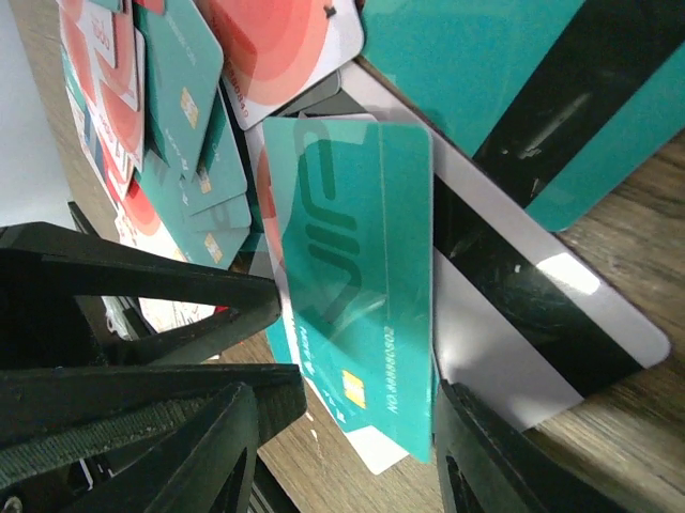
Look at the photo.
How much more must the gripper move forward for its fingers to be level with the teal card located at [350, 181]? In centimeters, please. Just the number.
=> 1.9
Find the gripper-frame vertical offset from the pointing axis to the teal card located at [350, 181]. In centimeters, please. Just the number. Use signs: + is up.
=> 4.7
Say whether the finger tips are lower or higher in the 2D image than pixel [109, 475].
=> Higher
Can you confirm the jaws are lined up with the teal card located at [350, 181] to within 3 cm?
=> Nope
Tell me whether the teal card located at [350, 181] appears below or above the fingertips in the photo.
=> Above
